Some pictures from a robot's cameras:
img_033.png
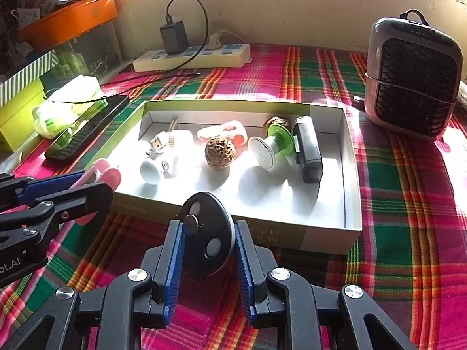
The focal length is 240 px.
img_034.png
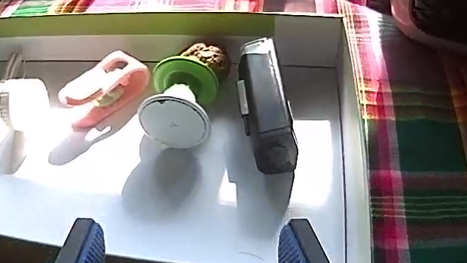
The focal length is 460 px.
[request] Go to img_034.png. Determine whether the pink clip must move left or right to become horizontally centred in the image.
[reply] Right
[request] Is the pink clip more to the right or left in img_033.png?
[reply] Left
